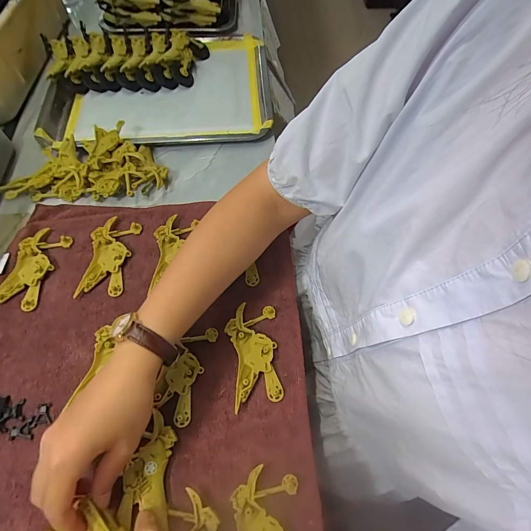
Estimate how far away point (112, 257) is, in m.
0.388
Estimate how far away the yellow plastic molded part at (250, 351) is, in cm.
33.7
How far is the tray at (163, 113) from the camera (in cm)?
54.7
